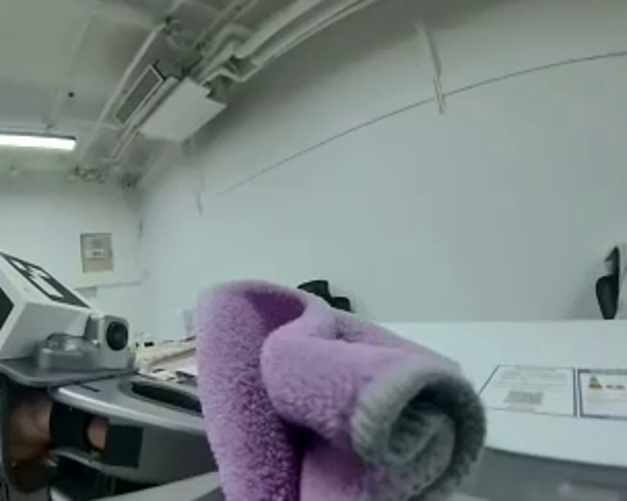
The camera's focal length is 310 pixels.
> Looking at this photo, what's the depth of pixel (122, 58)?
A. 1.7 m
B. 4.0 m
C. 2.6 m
C.
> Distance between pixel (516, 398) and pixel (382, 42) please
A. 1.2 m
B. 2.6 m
B.
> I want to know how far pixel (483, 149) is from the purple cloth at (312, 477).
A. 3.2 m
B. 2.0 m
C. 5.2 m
B.
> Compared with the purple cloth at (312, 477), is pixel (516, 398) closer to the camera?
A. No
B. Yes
A.
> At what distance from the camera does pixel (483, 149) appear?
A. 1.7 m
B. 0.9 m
A.
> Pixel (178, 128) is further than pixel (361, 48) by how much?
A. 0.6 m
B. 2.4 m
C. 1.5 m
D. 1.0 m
D.
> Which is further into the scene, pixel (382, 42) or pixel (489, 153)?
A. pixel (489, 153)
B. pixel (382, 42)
B.
